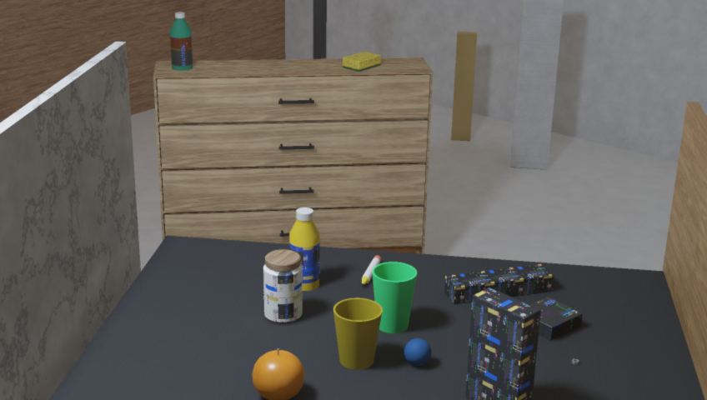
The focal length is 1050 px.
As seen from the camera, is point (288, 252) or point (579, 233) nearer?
point (288, 252)

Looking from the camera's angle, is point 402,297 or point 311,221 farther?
point 311,221

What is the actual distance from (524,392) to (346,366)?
29.4cm

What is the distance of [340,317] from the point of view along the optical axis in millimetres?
1615

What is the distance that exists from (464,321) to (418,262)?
236 mm

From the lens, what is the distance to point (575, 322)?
1775 millimetres

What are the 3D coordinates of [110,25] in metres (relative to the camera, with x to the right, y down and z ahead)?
(-1.195, -0.859, 5.168)

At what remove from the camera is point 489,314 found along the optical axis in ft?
4.92

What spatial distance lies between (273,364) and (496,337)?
12.79 inches

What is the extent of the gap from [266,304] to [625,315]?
0.62 meters

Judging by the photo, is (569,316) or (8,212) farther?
(569,316)

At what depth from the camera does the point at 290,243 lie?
1876 millimetres

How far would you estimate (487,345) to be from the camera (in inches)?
59.83

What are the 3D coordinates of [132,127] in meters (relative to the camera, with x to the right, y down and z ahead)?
(-1.098, -0.359, 5.235)

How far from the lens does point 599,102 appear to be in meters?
5.09

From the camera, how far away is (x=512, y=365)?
4.899ft

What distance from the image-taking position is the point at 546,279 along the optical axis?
1.90 meters
